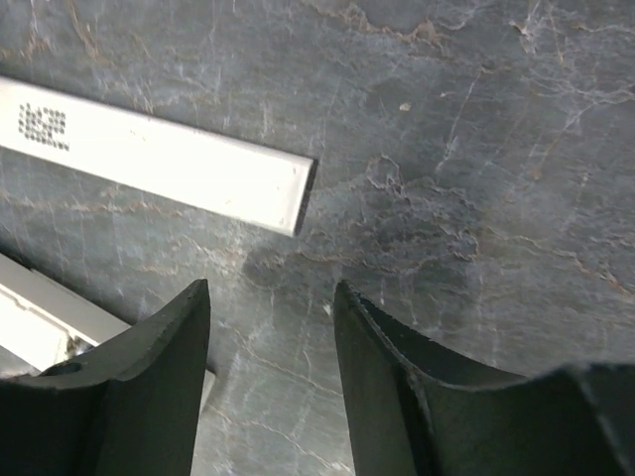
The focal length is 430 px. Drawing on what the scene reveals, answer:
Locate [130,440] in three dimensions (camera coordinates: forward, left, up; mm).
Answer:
(64, 29, -32)

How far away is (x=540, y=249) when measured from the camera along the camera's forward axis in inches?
5.57

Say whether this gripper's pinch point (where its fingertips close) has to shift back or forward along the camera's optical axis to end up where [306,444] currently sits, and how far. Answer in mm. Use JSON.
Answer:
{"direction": "forward", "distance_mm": 27}

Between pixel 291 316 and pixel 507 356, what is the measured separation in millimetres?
76

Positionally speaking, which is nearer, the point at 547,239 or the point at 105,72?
the point at 547,239

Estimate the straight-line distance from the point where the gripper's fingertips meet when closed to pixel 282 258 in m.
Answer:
0.016

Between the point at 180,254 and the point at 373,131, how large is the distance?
8.9 centimetres

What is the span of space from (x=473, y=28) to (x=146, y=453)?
0.140 meters

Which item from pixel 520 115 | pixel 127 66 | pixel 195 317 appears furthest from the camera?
pixel 127 66

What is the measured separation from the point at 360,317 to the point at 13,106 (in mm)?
168

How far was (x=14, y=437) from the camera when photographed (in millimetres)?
40

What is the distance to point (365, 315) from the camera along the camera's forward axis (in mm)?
108

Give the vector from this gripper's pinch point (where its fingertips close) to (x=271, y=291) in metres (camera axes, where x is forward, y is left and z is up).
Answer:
(0.016, 0.002, -0.003)

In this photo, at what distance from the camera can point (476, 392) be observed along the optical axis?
0.045 m

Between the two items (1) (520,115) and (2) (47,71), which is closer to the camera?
(1) (520,115)

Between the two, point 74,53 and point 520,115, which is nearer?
point 520,115

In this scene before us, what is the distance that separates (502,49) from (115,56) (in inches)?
5.34

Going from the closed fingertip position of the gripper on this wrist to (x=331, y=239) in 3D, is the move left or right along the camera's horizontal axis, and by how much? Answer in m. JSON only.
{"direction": "right", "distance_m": 0.021}

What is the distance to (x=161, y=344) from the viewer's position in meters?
0.086

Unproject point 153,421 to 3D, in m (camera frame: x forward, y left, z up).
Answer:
(0.075, 0.030, -0.034)

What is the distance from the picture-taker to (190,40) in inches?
5.95

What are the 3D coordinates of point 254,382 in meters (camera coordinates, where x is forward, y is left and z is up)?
(0.175, 0.026, -0.060)

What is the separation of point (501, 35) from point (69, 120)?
0.516ft

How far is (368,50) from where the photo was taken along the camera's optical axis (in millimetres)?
139

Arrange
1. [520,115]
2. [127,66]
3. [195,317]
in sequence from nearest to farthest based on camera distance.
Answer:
1. [195,317]
2. [520,115]
3. [127,66]

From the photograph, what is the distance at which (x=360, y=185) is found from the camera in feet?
0.489

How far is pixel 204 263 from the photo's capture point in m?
0.169
